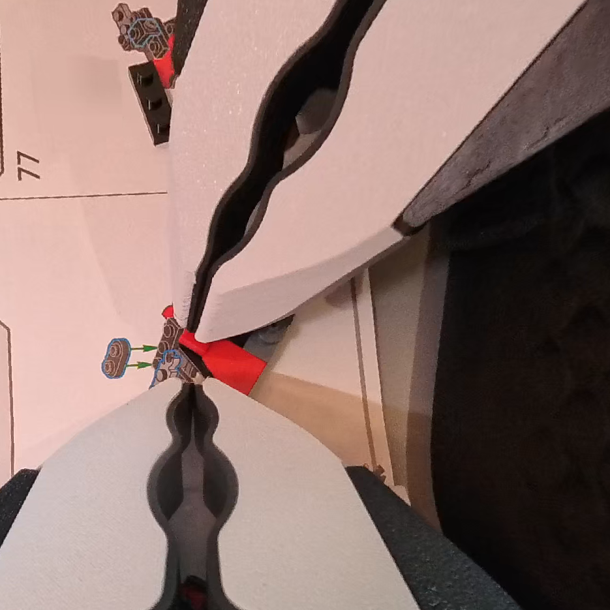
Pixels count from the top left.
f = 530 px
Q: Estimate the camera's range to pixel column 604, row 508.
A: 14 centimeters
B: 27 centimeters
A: A
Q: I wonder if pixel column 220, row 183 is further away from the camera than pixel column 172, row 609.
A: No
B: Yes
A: B
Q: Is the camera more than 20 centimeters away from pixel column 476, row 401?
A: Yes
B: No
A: B
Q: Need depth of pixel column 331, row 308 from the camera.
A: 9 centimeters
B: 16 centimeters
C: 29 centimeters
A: B
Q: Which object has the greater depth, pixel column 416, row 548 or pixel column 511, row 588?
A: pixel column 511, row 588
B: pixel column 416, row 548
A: A
